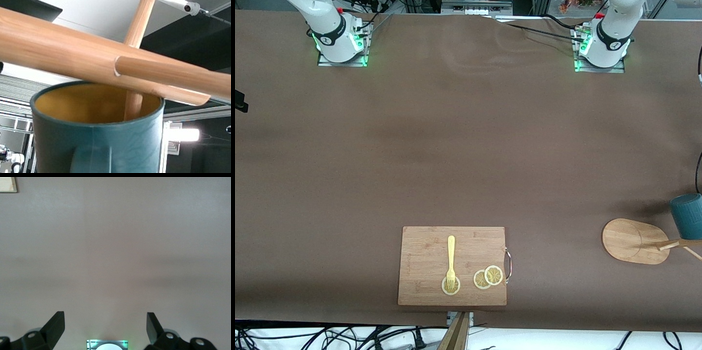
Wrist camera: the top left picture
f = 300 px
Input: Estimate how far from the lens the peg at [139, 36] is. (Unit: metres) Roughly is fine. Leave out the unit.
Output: 0.19
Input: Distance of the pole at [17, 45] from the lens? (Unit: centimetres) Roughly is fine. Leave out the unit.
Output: 13
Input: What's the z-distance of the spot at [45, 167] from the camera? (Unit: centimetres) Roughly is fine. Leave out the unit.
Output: 16
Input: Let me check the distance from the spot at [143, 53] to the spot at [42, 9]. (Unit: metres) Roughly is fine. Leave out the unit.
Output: 1.13
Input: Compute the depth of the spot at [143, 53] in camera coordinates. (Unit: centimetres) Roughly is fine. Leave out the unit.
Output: 16
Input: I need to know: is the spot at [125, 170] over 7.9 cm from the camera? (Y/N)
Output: Y
